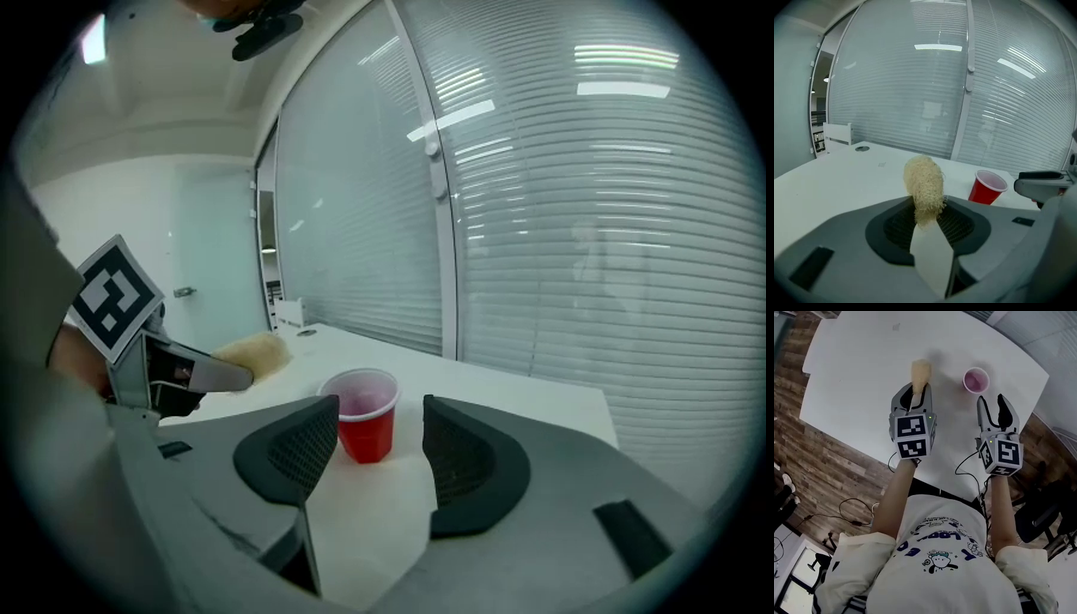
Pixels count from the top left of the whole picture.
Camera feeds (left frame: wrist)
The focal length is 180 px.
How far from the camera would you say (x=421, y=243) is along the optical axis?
398 mm

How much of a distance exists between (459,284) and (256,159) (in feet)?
7.837

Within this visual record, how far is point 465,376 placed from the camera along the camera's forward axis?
26.6 centimetres

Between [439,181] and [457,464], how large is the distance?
1.355 ft

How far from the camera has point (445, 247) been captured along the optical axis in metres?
0.338

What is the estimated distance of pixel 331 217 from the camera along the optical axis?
606 millimetres

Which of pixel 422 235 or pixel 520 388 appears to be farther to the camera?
pixel 422 235

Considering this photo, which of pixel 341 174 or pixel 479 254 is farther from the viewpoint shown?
pixel 341 174

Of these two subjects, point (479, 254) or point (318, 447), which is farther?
point (479, 254)

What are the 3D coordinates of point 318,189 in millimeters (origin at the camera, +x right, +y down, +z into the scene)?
(-271, -474, 643)

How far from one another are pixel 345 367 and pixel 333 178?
626 millimetres

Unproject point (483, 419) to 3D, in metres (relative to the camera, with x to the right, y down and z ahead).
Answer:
(0.041, 0.047, 0.061)

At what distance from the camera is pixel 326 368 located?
0.332 meters

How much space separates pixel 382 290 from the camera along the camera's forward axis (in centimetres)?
51.0

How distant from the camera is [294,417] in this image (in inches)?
2.58

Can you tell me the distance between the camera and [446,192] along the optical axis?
1.027ft

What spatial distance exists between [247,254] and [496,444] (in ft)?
7.133

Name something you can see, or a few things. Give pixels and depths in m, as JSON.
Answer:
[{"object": "cup", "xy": [363, 417], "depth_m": 0.126}]
